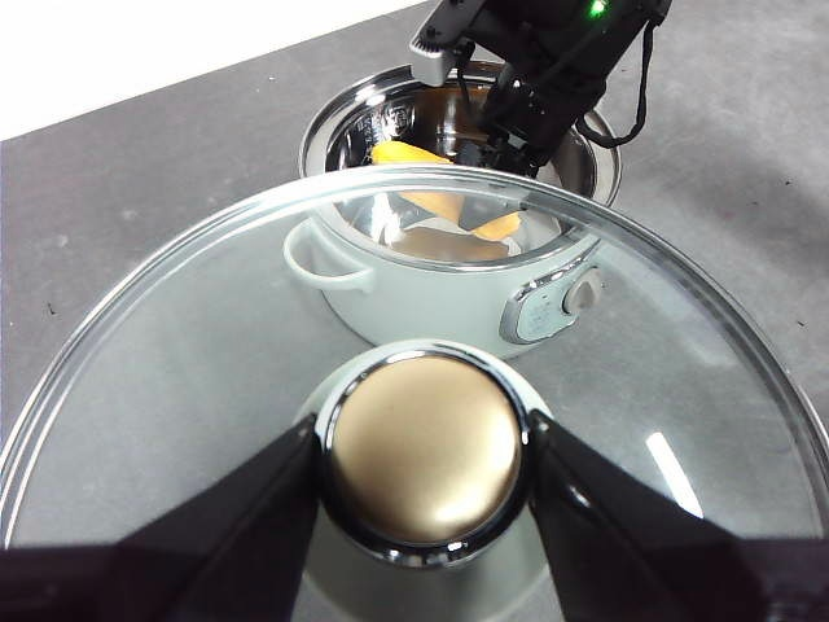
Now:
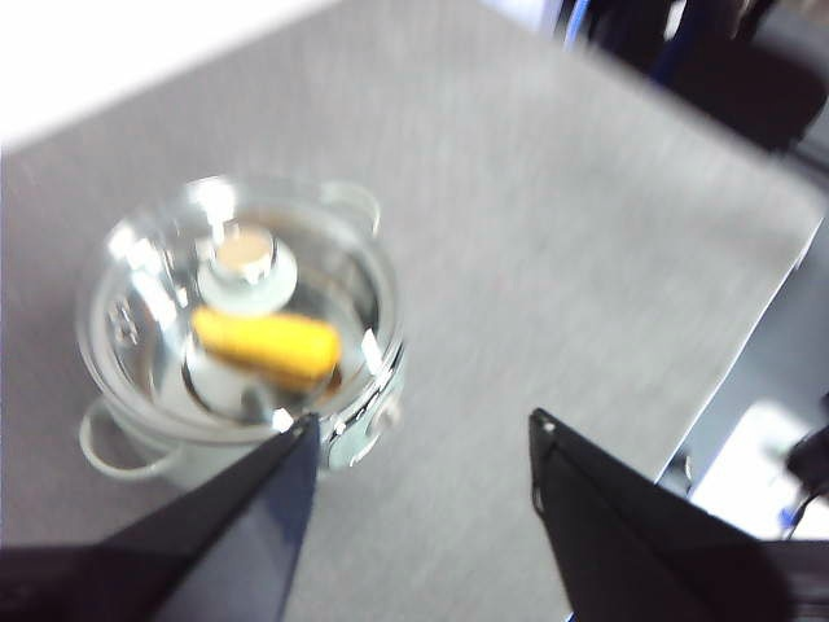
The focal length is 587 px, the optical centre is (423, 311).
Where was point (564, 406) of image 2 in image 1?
[803, 350]
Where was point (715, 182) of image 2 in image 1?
out of view
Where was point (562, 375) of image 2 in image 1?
[804, 317]
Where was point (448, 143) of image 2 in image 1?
[681, 75]
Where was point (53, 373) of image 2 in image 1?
hidden
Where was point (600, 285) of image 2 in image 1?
out of view
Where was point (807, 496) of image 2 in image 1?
out of view
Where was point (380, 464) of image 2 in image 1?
[566, 366]
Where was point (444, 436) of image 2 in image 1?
[645, 353]
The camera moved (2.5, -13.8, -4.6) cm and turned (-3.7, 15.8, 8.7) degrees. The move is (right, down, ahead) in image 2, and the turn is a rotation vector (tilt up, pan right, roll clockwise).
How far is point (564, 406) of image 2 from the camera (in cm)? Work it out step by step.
Match in image 1: (803, 350)
Lens distortion: small
Without the rotation = (803, 350) rotated by (3.7, -15.8, -8.7) degrees = (603, 270)
Shift in y = 270 − 406 = -136 px
Pixels from centre = 270 − 311 = -41 px
Depth = (focal length × move down − pixels from centre × move ahead) / shift = (587 × (-13.8) − (-41) × (-4.6)) / (-136) = (-8100.6 − 188.6) / (-136) = -8289.2 / (-136) = 61.0 cm
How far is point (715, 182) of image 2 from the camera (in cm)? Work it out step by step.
Match in image 1: out of view, so can't triangulate
Depth ≈ 83.0 cm
